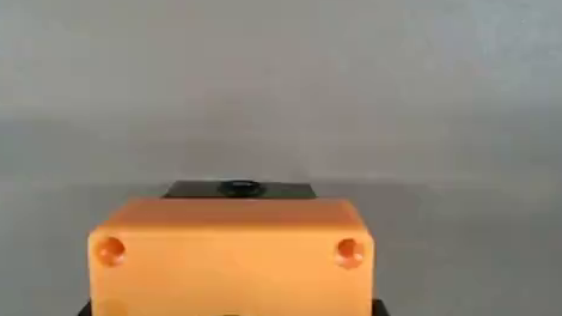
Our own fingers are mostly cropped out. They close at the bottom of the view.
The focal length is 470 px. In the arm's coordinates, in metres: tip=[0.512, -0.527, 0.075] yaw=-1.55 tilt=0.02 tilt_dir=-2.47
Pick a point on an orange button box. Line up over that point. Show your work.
Orange button box: at (231, 273)
Going straight down, the gripper lands at: (239, 310)
Offset right in the picture: about 0.000 m
Offset up in the picture: about 0.025 m
Picture right, in the arm's axes = (cos(yaw), sin(yaw)) = (cos(-1.55), sin(-1.55)) = (0.021, -1.000)
Picture up, in the arm's axes = (-sin(yaw), cos(yaw)) = (1.000, 0.021)
Move = offset right * picture right + offset up * picture up = 0.000 * (0.021, -1.000) + 0.025 * (1.000, 0.021) = (0.025, 0.001) m
Goal = tip + move = (0.512, -0.527) + (0.025, 0.001) = (0.537, -0.526) m
Distance to move = sqrt(0.025^2 + 0.001^2) = 0.025 m
Lined up before moving (within 0.02 m)? 0.025 >= 0.02, so no
